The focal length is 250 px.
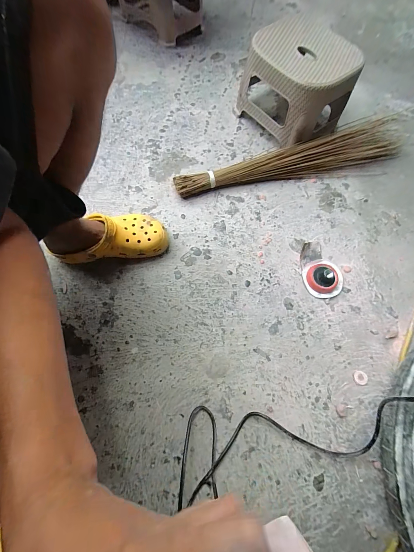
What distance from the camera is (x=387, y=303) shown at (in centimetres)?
58.5

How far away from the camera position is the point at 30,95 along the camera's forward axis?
21.7 cm

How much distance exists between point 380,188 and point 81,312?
2.789ft

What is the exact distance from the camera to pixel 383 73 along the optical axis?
2.987ft

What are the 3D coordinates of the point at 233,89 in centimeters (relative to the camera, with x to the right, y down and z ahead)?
(9.0, -64.5, 86.3)

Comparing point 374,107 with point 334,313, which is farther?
point 374,107

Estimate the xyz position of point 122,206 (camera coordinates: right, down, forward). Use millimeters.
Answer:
(-224, -184, 660)

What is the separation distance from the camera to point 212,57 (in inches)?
37.42

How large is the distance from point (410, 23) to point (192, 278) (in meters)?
1.450

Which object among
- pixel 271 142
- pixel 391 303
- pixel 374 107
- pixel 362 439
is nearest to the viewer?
pixel 362 439

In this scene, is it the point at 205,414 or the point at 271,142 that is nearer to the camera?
the point at 205,414

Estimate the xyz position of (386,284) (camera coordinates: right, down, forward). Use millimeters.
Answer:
(432, 21, 603)

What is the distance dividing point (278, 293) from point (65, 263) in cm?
50.6

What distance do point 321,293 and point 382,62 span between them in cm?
100.8

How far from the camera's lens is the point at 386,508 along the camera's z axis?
444 millimetres

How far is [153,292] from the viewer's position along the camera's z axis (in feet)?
1.898

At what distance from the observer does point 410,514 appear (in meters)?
0.373

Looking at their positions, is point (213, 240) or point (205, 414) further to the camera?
point (213, 240)

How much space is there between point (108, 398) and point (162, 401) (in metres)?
0.108

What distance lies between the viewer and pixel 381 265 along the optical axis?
620 millimetres

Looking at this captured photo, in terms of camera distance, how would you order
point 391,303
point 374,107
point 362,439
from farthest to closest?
point 374,107 > point 391,303 > point 362,439

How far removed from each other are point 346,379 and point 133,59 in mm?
1227

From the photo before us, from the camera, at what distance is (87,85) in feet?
0.761
